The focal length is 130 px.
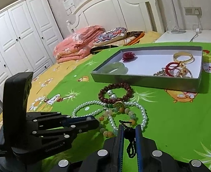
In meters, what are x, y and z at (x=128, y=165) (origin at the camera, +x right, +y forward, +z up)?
(0.027, 0.144, -0.107)

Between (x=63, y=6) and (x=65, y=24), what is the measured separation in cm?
36.3

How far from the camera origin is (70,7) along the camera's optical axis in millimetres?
1803

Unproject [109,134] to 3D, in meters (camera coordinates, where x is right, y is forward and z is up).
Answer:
(0.005, 0.197, -0.079)

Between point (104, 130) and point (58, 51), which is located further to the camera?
point (58, 51)

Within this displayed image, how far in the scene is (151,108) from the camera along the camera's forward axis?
21.1cm

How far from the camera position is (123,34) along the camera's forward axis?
1.113 m

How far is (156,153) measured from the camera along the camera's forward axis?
0.214 feet

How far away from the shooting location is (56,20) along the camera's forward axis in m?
2.212

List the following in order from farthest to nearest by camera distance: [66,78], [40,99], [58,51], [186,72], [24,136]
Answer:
1. [58,51]
2. [40,99]
3. [66,78]
4. [186,72]
5. [24,136]

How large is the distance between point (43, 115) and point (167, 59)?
341 millimetres

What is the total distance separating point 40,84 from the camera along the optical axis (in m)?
1.382

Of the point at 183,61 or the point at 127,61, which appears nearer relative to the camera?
the point at 183,61

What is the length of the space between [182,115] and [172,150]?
0.063m

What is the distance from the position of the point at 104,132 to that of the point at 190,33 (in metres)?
1.146

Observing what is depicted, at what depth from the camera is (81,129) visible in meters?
0.186

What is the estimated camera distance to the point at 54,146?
131 millimetres
